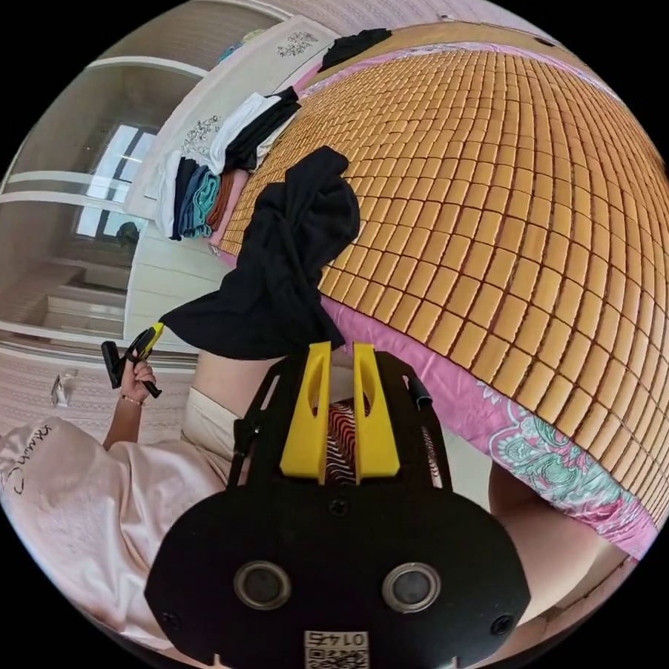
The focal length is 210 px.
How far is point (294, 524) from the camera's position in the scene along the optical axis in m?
0.038

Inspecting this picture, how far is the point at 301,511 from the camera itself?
0.135ft

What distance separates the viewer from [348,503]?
4.3cm

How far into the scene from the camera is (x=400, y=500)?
0.140ft
